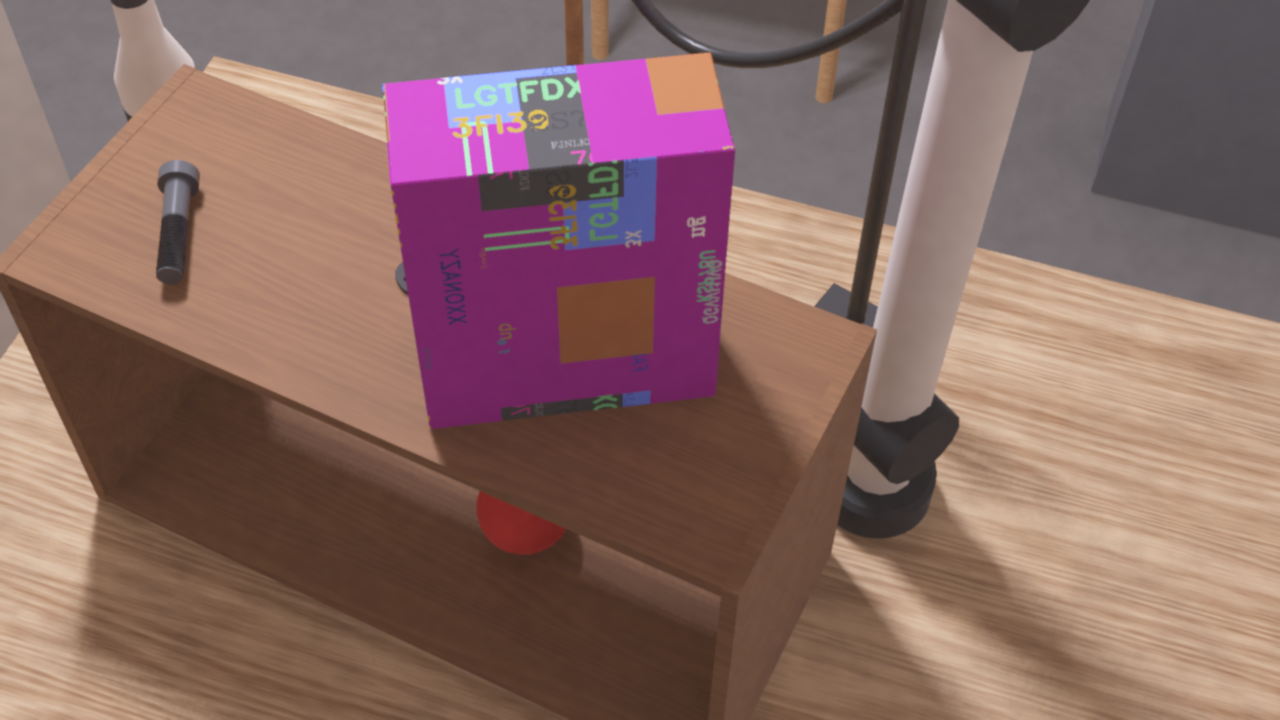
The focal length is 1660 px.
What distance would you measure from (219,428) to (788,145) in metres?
1.577

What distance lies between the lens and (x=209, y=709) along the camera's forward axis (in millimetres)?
1097

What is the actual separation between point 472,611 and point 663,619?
0.428 ft

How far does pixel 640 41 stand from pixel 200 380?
65.73 inches

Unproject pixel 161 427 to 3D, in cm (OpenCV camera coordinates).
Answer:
(-35.2, 5.0, 121.9)

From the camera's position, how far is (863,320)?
4.064 ft

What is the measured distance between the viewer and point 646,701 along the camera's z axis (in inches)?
43.05

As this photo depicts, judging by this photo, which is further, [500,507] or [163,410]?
[163,410]

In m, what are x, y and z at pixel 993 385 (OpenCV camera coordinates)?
(0.269, 0.019, 1.263)

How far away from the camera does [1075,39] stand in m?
2.801

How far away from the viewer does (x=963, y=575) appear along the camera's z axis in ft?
3.819

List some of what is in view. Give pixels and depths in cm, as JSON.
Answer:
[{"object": "box", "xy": [563, 235], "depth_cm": 80.7}]

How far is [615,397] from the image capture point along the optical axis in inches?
36.34

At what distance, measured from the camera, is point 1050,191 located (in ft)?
8.507

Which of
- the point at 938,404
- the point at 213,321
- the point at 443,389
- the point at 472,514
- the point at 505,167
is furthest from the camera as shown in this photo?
the point at 472,514

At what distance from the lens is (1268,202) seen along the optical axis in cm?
249.1

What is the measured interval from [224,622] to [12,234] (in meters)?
0.680

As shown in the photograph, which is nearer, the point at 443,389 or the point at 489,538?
the point at 443,389
